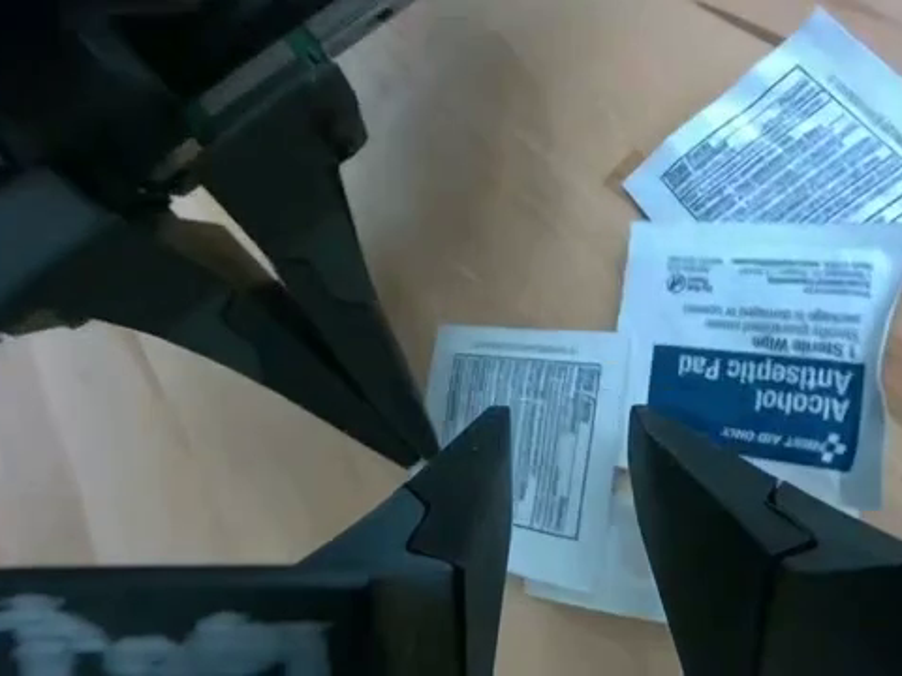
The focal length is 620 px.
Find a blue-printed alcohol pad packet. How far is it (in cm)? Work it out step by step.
Pixel: (760, 301)
Opposite edges: (621, 329), (879, 367)
Apparent span = √((879 - 621)² + (367 - 329)²) = 261 px
True span ≈ 4.7 cm
Distance from the camera = focal length × true span / apparent span = 620 × 4.7 / 261 = 11.2 cm
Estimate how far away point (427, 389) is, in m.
0.145
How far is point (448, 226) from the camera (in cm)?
15.4
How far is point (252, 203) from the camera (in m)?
0.104
